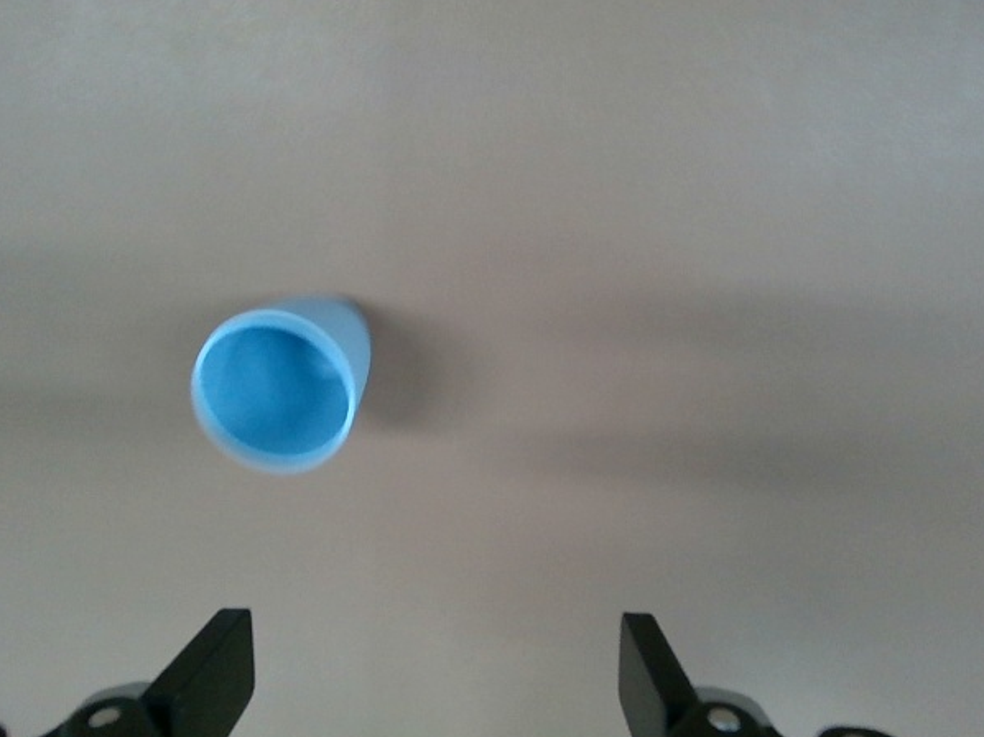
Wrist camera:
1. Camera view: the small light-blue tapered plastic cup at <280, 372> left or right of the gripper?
left
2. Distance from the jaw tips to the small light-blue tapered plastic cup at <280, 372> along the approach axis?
23.5 cm
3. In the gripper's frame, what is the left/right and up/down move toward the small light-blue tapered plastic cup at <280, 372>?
left: 11.2 cm; up: 4.7 cm
